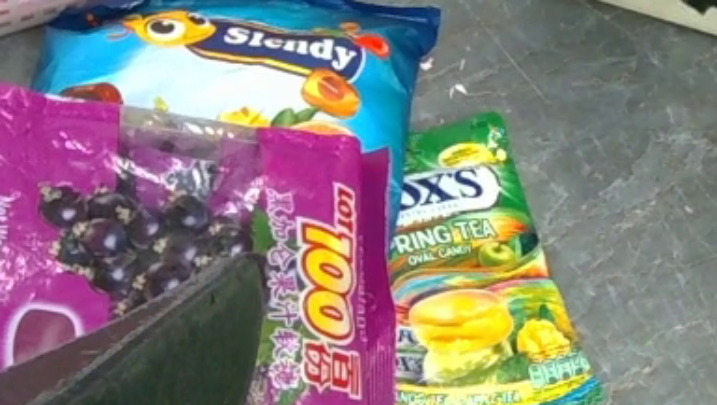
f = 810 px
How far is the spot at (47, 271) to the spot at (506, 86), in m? Somewhere around 0.295 metres.
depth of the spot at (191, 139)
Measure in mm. Around 310 millimetres.
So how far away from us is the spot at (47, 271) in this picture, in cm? Close to 27.6 centimetres.
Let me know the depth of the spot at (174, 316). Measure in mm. The depth is 118 millimetres.
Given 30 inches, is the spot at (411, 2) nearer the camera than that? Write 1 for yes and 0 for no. 1
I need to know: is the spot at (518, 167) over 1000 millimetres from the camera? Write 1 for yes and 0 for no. 0
